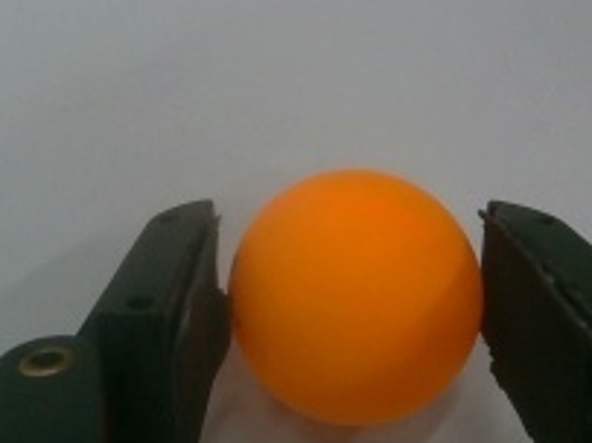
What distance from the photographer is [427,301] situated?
0.080 meters

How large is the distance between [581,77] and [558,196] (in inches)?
1.88

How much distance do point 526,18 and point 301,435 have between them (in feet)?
0.471

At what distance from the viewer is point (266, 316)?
0.082 metres

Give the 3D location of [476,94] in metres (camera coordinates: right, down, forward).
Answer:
(0.047, -0.033, 0.166)

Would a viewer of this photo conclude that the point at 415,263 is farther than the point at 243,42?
No

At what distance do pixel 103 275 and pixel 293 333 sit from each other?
5.3 cm

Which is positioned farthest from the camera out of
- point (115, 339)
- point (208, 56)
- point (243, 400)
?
point (208, 56)

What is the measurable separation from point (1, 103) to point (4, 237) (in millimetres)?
35

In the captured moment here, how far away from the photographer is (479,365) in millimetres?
112

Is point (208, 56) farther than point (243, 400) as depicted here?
Yes

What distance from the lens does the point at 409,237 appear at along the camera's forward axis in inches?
3.20

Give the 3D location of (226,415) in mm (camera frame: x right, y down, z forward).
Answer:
(-12, 33, 109)

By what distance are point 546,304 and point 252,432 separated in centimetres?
5.6

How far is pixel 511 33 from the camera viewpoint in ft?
0.605

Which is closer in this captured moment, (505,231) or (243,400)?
(505,231)

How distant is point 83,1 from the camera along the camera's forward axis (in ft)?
0.528

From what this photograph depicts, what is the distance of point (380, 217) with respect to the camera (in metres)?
0.082

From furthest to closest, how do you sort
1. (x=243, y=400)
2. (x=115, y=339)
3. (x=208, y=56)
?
(x=208, y=56)
(x=243, y=400)
(x=115, y=339)

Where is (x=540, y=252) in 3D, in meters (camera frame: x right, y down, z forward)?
(0.030, 0.004, 0.079)

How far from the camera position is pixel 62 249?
0.396 feet

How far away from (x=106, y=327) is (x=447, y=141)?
0.358 ft

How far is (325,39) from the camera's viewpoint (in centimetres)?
16.9
